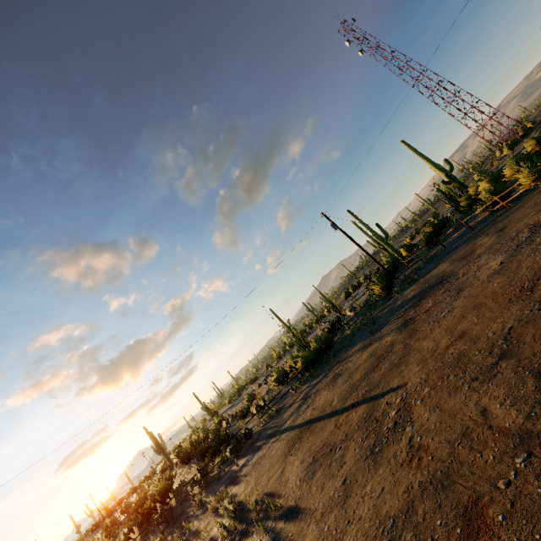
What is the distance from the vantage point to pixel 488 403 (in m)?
4.18

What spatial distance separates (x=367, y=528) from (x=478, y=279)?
8031mm

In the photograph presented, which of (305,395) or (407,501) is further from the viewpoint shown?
(305,395)

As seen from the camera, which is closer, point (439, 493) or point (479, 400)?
point (439, 493)

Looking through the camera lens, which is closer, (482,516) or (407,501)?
(482,516)

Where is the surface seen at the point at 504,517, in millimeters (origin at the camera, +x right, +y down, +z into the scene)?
(2420, 2560, 2801)

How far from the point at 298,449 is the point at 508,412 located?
7.20 meters

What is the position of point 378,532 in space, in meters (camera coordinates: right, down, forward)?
(1.54, 3.75, 3.88)

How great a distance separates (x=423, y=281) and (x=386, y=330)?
499cm

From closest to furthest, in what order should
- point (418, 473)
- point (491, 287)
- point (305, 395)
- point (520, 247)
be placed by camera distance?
point (418, 473) < point (491, 287) < point (520, 247) < point (305, 395)

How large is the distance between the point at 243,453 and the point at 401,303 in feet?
40.3

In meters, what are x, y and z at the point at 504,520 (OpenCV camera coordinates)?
(2.40, 2.57, 2.78)

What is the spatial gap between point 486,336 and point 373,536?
14.2 feet

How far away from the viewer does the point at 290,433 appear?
1141 cm

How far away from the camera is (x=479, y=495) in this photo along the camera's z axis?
3182 mm

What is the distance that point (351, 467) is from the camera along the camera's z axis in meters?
5.79

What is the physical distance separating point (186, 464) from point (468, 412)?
35.1m

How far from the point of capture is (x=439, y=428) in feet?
15.1

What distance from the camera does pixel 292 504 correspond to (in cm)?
646

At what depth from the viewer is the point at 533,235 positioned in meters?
8.29

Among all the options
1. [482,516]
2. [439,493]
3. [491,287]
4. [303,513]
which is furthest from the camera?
[491,287]

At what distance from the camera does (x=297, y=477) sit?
24.3ft

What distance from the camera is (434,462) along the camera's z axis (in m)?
4.10
